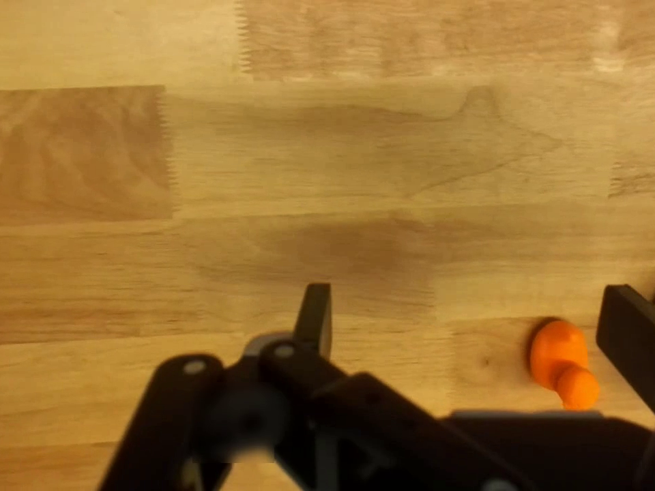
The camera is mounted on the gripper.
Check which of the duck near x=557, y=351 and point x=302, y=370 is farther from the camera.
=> duck near x=557, y=351
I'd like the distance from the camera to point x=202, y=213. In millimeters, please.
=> 311
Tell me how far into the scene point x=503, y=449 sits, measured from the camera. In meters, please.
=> 0.085
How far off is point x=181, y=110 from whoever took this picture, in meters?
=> 0.294
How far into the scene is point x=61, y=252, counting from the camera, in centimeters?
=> 32.1
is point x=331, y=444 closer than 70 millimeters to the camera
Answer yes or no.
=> no
